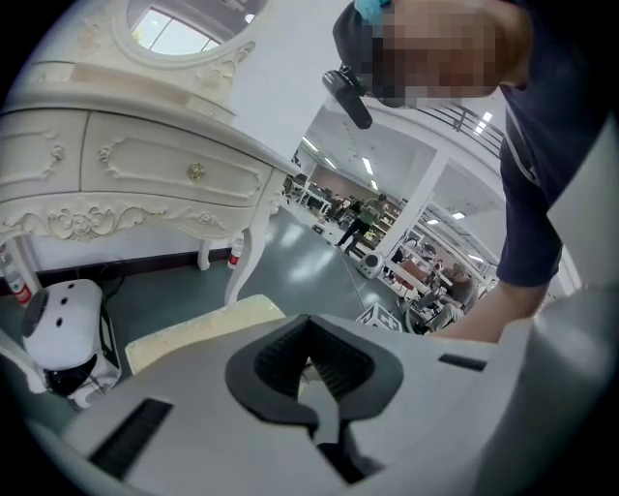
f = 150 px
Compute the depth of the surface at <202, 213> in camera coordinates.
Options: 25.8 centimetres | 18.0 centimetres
25.8 centimetres
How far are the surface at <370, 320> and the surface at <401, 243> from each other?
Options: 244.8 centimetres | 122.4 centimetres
244.8 centimetres
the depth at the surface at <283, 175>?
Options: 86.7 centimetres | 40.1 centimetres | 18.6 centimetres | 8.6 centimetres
40.1 centimetres
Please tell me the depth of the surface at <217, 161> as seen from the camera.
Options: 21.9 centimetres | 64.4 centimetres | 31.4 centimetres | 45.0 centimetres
21.9 centimetres
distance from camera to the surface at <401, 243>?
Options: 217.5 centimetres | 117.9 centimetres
217.5 centimetres
